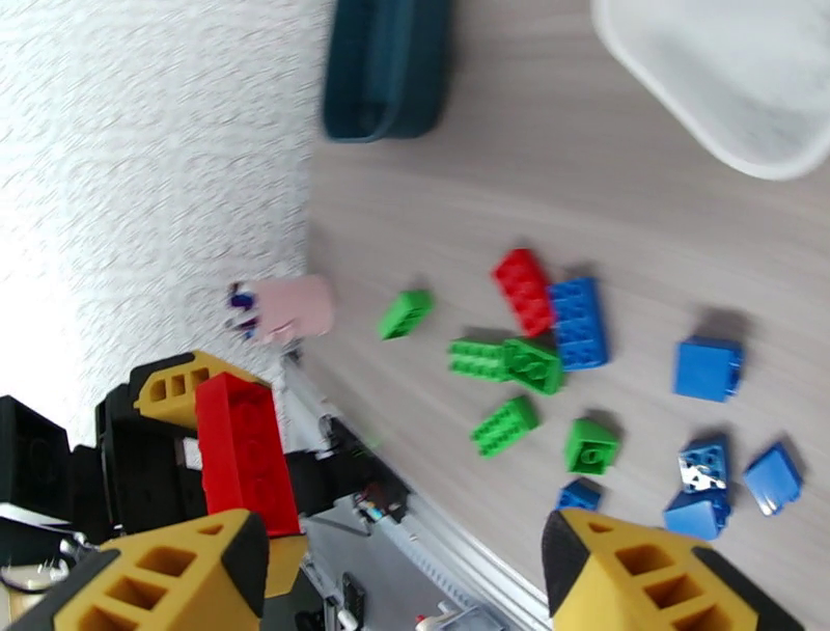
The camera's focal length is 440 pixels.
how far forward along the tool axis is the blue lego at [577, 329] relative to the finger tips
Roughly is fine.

Approx. 20 cm

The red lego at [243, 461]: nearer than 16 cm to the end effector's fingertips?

Yes

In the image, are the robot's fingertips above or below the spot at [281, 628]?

Above

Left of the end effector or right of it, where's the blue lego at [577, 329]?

Right

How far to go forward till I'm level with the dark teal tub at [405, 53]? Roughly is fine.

Approx. 34 cm

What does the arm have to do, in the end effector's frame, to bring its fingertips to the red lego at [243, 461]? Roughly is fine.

Left 6 cm, then down 3 cm, then forward 5 cm

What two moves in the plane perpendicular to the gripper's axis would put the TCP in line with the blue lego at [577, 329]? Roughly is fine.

Right 12 cm, then down 6 cm

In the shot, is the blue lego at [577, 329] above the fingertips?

Yes

